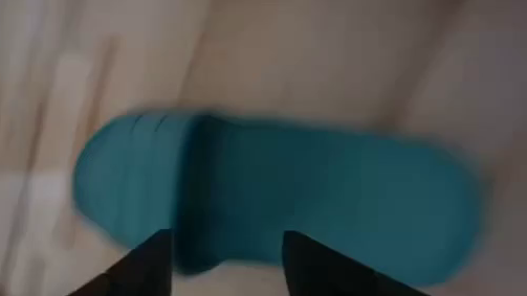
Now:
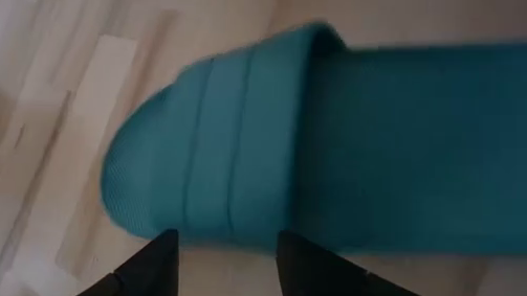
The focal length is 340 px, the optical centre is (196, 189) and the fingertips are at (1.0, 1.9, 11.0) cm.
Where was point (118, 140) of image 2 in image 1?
[82, 158]
